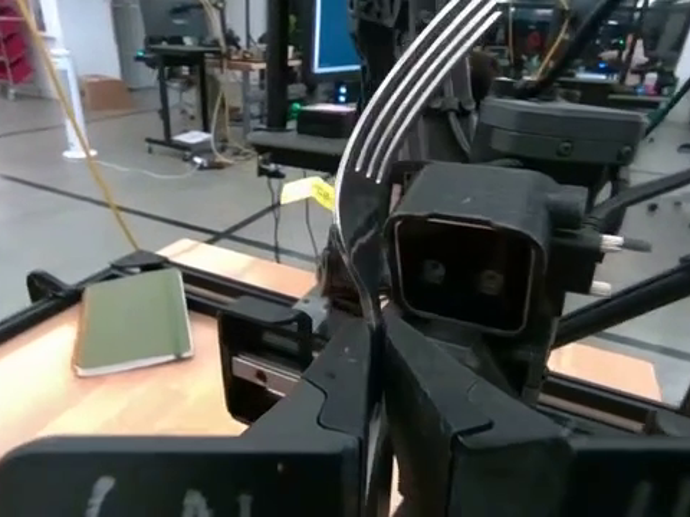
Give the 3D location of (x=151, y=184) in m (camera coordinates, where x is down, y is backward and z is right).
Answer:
(-0.607, -3.749, -1.589)

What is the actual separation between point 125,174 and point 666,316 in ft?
13.085

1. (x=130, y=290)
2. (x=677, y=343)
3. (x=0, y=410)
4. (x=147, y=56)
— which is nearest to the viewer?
(x=0, y=410)

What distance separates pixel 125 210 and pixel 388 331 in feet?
11.598

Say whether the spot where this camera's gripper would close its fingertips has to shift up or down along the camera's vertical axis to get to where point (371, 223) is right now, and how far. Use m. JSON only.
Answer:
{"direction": "up", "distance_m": 0.028}

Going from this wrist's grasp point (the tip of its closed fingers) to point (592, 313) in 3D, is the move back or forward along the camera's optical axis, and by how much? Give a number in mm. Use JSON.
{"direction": "forward", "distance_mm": 322}

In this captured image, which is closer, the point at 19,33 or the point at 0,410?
the point at 0,410

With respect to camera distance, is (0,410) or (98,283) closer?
(0,410)

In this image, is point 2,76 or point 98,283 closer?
point 98,283

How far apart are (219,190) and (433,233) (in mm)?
3791

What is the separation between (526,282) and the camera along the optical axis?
0.470 ft

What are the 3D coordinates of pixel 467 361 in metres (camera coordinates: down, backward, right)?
(0.034, -0.154, 0.040)

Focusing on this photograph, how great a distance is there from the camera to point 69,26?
16.370 ft

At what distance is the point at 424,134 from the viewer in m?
0.308

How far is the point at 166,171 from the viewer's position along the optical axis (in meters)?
4.088

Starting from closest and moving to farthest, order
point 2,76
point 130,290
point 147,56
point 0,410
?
point 0,410 → point 130,290 → point 147,56 → point 2,76

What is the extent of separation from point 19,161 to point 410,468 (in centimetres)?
492.9

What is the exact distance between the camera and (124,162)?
166.42 inches

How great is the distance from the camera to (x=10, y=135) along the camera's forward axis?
15.159 ft

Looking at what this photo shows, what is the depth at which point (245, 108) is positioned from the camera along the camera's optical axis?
4.737 meters

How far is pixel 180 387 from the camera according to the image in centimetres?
50.1

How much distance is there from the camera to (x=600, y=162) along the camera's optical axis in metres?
0.189

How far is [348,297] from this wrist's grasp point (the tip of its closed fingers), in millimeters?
429

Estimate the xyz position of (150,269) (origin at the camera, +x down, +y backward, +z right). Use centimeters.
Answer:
(1.6, -69.5, -29.7)

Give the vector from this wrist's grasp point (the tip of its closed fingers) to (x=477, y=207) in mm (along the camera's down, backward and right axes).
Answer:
(-36, -36, 35)

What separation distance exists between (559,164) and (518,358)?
8.3 cm

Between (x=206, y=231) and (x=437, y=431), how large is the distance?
121.44 inches
